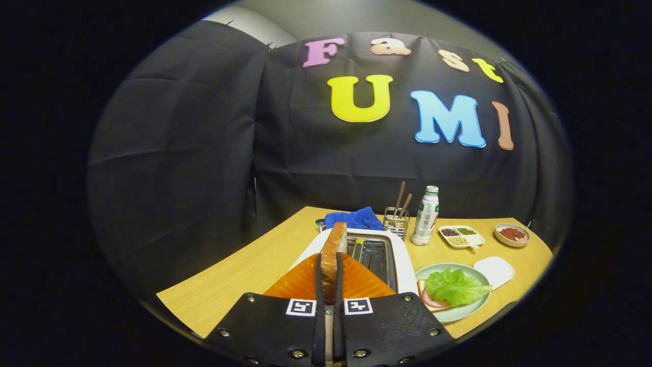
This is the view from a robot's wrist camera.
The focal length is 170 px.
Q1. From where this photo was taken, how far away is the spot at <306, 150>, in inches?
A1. 31

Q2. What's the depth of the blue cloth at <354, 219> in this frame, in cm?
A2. 51

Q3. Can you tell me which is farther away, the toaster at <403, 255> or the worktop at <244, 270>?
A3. worktop

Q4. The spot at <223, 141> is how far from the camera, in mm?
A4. 694

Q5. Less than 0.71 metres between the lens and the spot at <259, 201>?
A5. Nope

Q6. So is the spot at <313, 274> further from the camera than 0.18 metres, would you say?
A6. Nope

